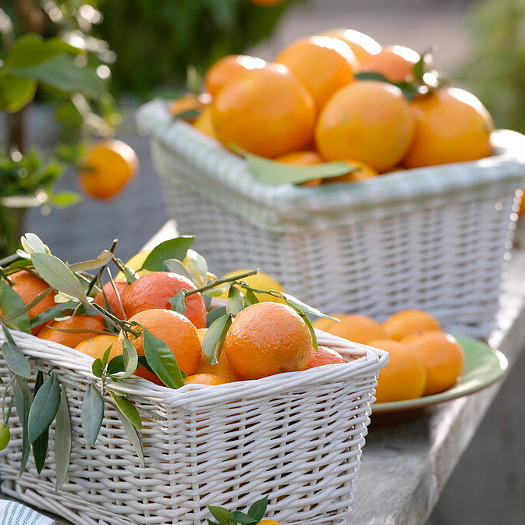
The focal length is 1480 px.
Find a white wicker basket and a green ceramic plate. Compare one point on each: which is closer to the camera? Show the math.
White wicker basket: pixel (196, 449), depth ≈ 108.0 cm
Green ceramic plate: pixel (469, 380), depth ≈ 138.3 cm
Comparison: 108.0 < 138.3
Answer: white wicker basket
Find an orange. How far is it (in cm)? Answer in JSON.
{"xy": [264, 111], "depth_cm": 150.2}
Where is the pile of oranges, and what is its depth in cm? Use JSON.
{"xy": [345, 109], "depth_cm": 147.1}
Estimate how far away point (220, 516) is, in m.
1.081
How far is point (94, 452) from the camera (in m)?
1.131
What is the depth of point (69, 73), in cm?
150.2
